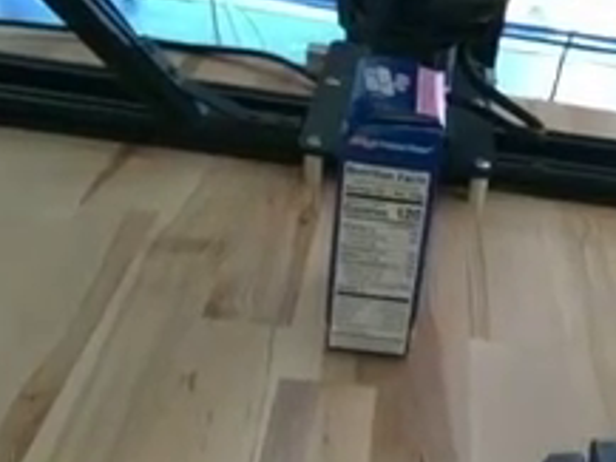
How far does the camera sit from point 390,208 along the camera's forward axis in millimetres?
401

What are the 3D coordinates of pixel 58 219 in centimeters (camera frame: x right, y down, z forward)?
(-13.1, -0.4, 53.9)

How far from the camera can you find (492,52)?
0.638 meters

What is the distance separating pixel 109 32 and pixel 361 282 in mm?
275

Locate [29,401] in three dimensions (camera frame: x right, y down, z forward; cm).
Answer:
(-11.2, 7.2, 40.6)

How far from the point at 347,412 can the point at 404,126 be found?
12.8 centimetres

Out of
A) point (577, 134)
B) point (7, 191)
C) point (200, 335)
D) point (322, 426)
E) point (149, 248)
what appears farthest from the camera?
point (577, 134)

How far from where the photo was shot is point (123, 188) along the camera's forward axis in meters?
0.574

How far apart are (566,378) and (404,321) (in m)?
0.087

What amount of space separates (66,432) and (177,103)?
0.935 ft

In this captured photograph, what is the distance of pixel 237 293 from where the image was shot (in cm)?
48.6

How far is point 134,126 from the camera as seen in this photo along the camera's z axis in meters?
0.631

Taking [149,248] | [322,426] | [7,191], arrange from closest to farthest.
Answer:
[322,426] < [149,248] < [7,191]

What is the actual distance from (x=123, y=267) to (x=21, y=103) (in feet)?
0.608

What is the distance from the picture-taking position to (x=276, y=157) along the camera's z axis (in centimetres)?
62.3

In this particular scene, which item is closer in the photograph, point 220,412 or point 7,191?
point 220,412

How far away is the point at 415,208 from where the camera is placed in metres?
0.399

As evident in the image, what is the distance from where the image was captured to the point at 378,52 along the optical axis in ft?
1.831

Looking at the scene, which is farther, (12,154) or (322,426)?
(12,154)

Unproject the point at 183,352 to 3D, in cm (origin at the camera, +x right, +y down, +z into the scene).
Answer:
(-5.5, 5.7, 44.1)

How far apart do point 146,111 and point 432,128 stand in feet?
0.957

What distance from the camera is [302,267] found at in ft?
1.679

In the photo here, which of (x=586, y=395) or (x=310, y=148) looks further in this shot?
(x=310, y=148)
